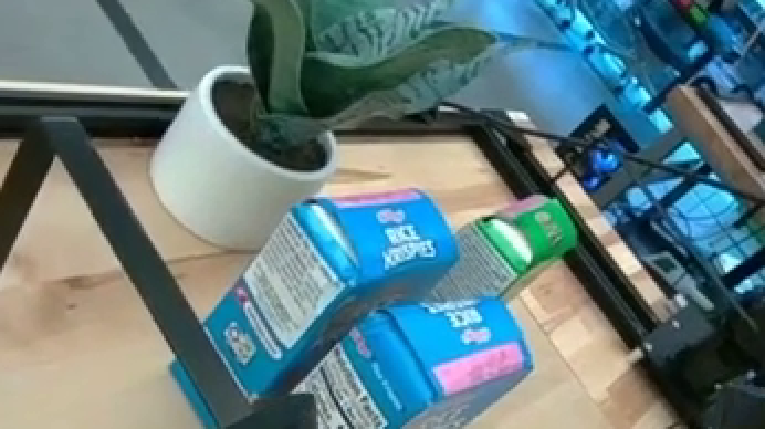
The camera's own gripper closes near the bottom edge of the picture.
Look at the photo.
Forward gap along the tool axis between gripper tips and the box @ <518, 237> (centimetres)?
That'd be 24.5 cm.

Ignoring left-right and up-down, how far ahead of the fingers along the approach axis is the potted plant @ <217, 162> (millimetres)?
327 mm or so.

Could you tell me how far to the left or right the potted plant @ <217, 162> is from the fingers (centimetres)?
It comes to 14.8 cm to the left.

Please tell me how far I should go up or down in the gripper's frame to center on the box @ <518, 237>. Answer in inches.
You'd move 1.4 in down.

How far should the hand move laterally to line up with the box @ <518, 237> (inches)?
I'd say 0.9 in to the right.

